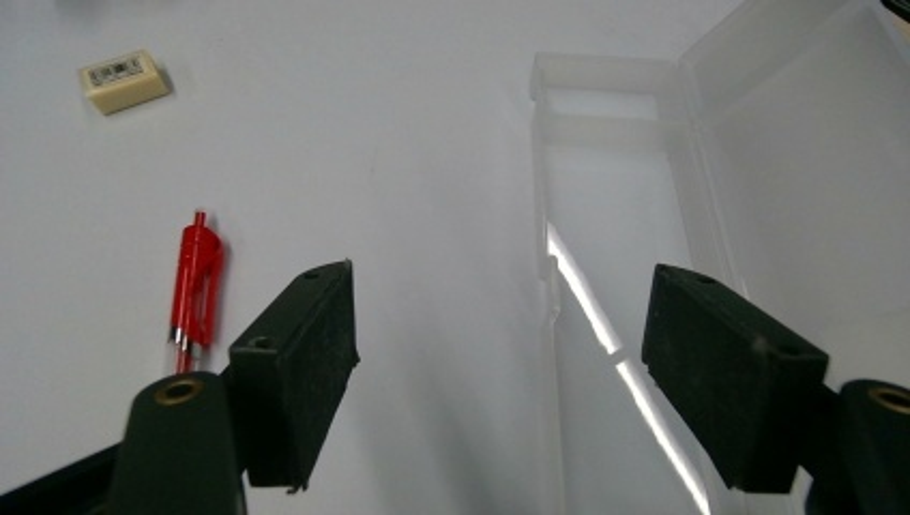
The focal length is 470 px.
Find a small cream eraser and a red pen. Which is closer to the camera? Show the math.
Small cream eraser: pixel (121, 80), depth ≈ 22.3 cm
Red pen: pixel (200, 260), depth ≈ 18.4 cm
Compare the depths: 18.4 < 22.3
Closer to the camera: red pen
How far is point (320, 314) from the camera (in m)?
0.08
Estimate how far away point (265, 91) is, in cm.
24.1
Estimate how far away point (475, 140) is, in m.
0.23
